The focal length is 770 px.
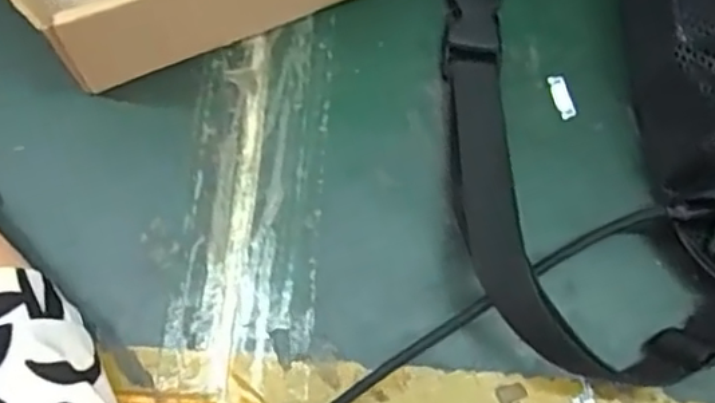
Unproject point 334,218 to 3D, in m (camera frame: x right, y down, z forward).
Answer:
(-0.011, 0.008, 0.375)

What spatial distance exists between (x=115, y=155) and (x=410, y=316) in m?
0.16

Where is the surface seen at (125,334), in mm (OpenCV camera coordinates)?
(-105, 60, 349)

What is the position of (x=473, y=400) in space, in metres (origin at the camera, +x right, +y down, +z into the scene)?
(0.054, 0.092, 0.354)

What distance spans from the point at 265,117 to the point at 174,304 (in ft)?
0.34

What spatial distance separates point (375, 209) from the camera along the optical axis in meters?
0.38

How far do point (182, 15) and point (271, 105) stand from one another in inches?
2.47

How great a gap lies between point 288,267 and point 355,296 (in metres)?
0.04

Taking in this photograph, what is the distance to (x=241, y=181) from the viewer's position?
0.38m

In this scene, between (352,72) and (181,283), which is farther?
(352,72)

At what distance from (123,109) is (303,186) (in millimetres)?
97

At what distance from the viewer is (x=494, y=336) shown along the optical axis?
1.192 ft

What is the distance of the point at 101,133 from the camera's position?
1.234 feet

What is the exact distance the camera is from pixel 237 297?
35.9 centimetres

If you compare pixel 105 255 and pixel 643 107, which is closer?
pixel 105 255

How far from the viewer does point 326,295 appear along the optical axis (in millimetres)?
363

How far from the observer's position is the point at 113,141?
14.80 inches

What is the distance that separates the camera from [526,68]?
404mm

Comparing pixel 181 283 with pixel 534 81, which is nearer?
pixel 181 283

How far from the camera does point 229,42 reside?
39.0cm

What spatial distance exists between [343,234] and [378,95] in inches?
2.99
